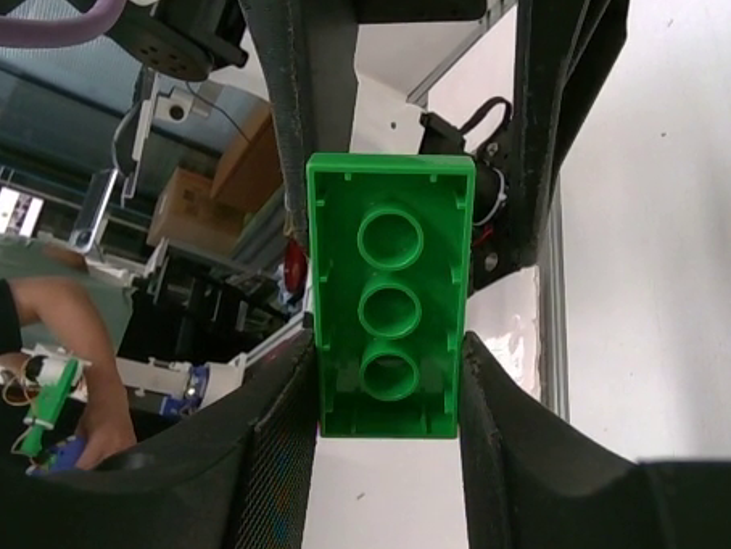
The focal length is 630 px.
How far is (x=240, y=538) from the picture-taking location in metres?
0.077

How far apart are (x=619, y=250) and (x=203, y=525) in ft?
1.654

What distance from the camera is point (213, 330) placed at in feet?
7.591

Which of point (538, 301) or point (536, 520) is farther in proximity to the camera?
point (538, 301)

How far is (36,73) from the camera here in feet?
14.436

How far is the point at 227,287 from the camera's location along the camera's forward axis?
8.085 feet

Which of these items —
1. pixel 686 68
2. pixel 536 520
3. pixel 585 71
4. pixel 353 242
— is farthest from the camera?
pixel 686 68

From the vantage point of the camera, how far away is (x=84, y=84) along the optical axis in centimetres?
444.5

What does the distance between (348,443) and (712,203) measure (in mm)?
544

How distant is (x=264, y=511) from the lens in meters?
0.089

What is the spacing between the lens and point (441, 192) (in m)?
0.124

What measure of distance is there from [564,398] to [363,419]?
414 mm

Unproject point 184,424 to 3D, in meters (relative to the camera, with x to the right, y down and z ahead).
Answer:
(-0.026, 0.022, 0.093)

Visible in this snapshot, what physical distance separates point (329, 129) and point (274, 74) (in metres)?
0.020

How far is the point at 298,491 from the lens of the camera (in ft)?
0.382

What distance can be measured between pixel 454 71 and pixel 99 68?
4061mm

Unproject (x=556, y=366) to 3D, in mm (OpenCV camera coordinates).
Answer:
(166, 79, 534)

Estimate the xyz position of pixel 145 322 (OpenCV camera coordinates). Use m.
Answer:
(-0.756, 0.168, 2.254)

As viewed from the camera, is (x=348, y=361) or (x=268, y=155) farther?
(x=268, y=155)

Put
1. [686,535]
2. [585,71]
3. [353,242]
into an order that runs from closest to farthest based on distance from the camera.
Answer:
[686,535], [353,242], [585,71]

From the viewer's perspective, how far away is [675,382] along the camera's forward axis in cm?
42.2

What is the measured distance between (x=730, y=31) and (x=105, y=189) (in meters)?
3.079

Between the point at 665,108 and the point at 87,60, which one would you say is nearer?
the point at 665,108
